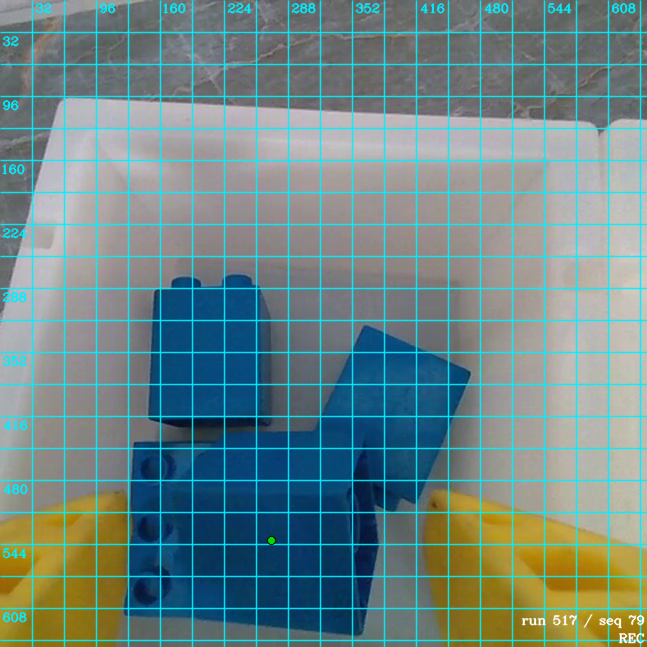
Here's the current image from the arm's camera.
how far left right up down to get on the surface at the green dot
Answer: 0.1 in left and 0.6 in down
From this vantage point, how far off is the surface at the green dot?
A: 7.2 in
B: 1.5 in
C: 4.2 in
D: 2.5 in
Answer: C
